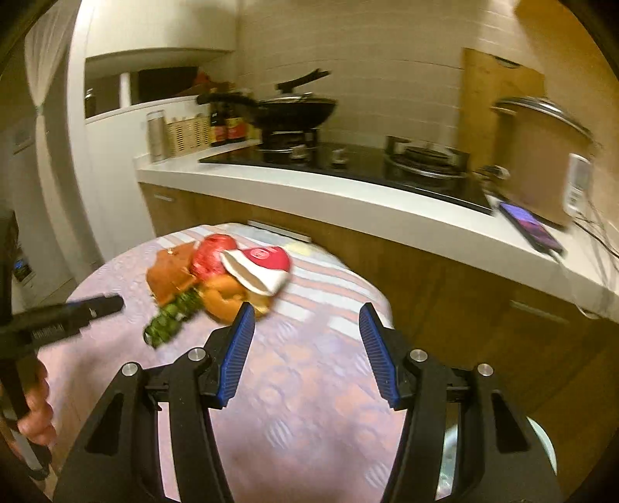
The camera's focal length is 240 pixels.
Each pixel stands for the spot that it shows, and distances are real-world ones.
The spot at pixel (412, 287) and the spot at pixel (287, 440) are 295 millimeters apart.
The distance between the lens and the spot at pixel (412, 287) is 361 millimeters.
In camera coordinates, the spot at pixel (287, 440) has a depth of 162 millimeters.
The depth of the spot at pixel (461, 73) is 499 millimeters.
